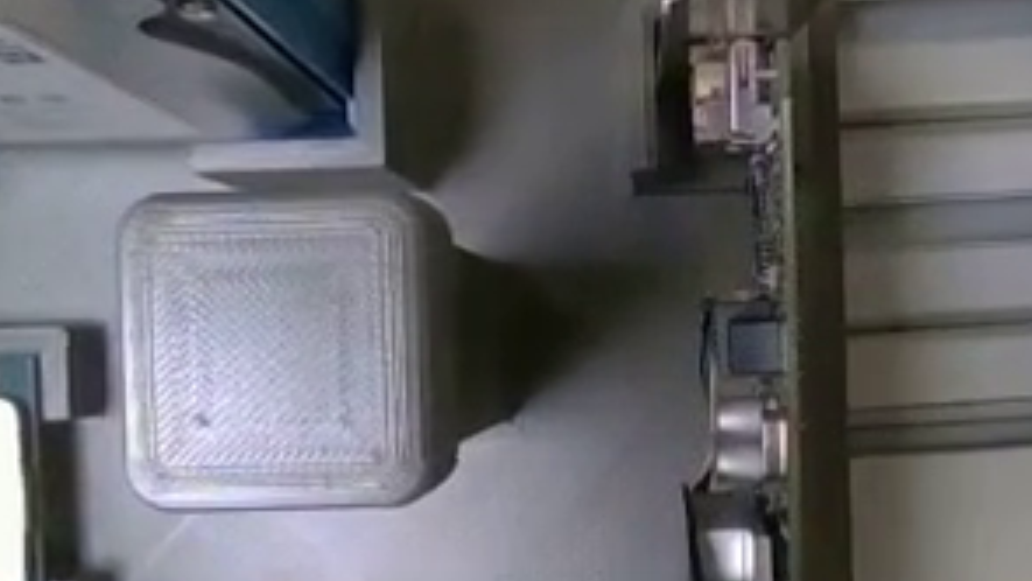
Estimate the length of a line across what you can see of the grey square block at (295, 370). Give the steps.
Real size ≈ 3.0 cm
Edge pixels: (284, 180), (304, 509)
Apparent size = √((304 − 284)² + (509 − 180)²) = 330 px
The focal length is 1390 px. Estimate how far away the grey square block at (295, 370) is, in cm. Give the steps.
Depth = focal length × real size ÷ apparent size = 1390 × 3.0 ÷ 330 = 12.6 cm
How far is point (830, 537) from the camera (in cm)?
26.2
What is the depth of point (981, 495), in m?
0.267
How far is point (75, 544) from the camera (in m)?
0.262
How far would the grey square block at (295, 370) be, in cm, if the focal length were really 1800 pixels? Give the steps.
Depth = focal length × real size ÷ apparent size = 1800 × 3.0 ÷ 330 = 16.4 cm
